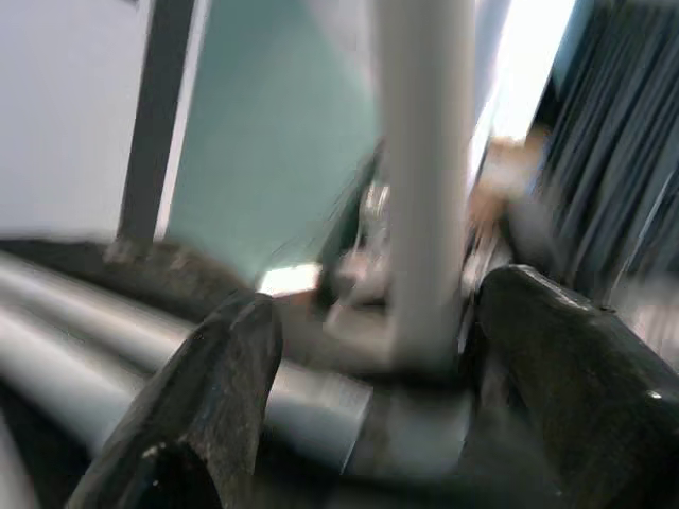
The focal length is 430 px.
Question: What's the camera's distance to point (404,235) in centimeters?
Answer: Depth: 9.1 centimeters.

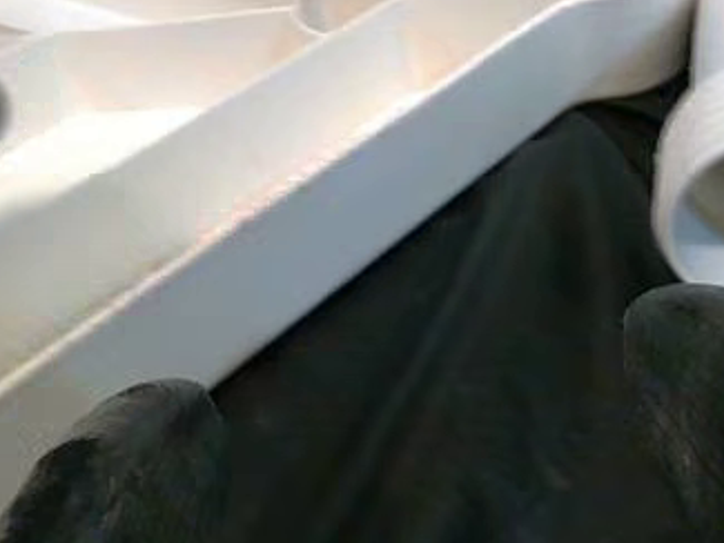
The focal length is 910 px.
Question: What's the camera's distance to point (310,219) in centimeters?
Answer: Depth: 16.5 centimeters.

